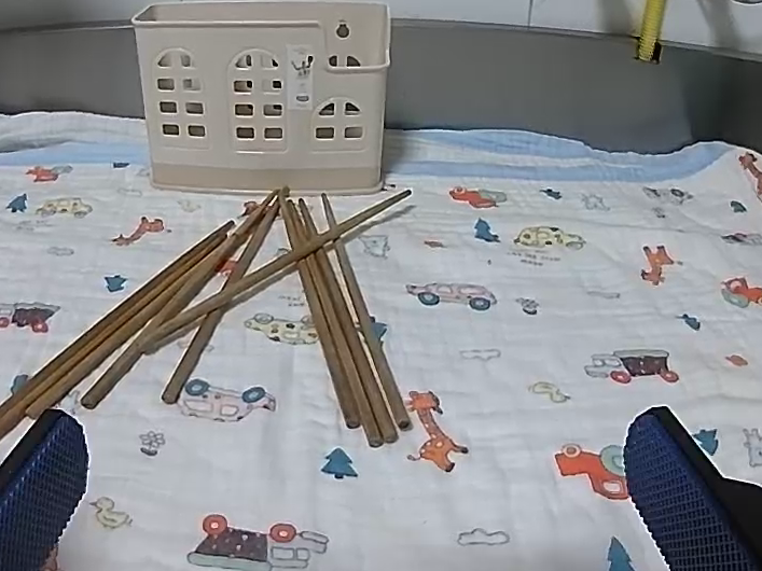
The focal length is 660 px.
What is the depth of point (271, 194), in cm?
50.6
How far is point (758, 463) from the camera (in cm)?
29.1
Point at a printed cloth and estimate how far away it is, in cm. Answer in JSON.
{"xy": [246, 558], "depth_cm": 25.5}
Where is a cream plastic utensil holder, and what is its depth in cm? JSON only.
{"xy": [258, 96], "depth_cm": 48.7}
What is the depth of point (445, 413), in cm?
33.4
